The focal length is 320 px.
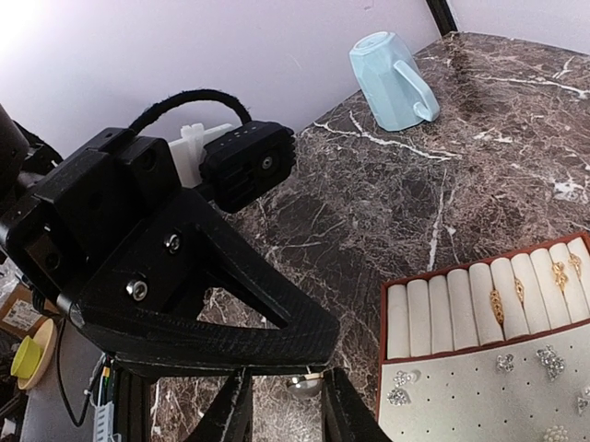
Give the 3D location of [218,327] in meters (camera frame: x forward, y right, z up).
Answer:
(0.088, -0.020, -0.031)

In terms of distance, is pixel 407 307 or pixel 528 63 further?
pixel 528 63

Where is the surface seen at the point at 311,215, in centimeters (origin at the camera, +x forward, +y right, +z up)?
(35.9, 2.8, 0.7)

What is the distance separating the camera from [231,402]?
0.07 m

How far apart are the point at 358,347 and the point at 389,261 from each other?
0.08m

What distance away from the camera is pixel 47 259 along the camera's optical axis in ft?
0.27

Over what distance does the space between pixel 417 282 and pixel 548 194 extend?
140mm

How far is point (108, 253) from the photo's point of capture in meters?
0.10

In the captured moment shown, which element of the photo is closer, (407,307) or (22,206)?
(22,206)

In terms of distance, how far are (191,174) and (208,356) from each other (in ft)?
0.32

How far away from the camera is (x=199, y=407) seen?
259 millimetres

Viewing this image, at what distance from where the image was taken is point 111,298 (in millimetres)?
83

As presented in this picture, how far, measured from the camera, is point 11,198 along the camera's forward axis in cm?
11.5

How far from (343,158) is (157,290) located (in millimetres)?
338

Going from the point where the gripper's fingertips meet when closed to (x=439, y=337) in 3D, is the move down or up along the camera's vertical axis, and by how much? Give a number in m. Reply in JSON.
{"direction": "down", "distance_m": 0.019}

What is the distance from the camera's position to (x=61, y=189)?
7.9 centimetres

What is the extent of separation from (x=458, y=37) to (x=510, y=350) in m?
0.55

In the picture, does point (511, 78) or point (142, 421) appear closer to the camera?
point (142, 421)

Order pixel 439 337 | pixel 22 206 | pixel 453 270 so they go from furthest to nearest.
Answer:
pixel 453 270 > pixel 439 337 > pixel 22 206

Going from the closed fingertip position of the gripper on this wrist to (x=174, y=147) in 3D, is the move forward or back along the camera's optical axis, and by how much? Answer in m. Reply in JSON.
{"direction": "forward", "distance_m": 0.056}

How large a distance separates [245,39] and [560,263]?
1.694 ft

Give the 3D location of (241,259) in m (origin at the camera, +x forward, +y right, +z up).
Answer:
(0.105, -0.015, -0.012)

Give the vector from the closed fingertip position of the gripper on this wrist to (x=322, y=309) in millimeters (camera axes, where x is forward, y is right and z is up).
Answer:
(3, 11, 24)

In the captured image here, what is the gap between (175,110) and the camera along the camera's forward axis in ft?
1.59

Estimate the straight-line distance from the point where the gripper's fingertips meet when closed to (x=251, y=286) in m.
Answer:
0.03

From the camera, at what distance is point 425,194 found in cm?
28.1

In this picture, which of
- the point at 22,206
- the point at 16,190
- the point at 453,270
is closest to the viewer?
the point at 22,206
